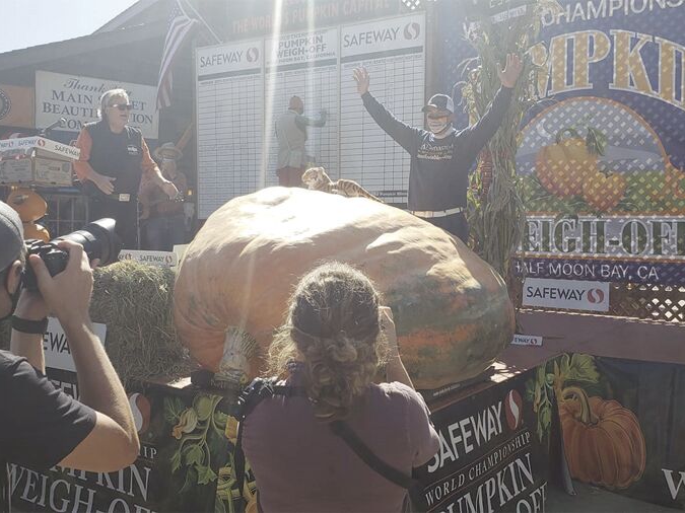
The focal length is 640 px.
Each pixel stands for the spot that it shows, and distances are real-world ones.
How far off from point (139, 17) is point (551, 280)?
14.9 meters

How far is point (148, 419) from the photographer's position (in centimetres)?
274

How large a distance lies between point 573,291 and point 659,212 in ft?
3.02

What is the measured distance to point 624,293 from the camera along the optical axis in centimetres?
511

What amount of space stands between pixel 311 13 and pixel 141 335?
6073 mm

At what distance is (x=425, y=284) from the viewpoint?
2.55 metres

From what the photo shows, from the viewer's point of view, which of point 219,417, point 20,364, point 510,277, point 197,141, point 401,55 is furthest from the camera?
point 197,141

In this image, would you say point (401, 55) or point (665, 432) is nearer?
point (665, 432)

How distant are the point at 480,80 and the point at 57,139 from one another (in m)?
8.25

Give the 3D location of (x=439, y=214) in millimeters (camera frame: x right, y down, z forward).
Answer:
(616, -266, 3999)

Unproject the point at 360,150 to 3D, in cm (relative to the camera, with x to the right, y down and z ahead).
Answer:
(22, -126, 755)

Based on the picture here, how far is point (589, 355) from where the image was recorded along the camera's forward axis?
14.3 feet

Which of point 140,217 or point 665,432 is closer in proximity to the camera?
point 665,432

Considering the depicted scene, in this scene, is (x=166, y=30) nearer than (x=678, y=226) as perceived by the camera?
No

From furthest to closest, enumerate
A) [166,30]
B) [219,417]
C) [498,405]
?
[166,30] → [498,405] → [219,417]

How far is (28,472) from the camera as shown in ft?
10.4

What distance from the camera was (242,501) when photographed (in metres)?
2.27

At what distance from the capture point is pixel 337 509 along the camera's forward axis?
4.69 feet

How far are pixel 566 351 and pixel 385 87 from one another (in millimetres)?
3824

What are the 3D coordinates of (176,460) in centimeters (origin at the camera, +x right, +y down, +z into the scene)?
(-67, 83, 262)

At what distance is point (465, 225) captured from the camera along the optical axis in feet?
13.1

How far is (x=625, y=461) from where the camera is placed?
4.15 m

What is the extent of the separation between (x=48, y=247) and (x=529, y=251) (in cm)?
467
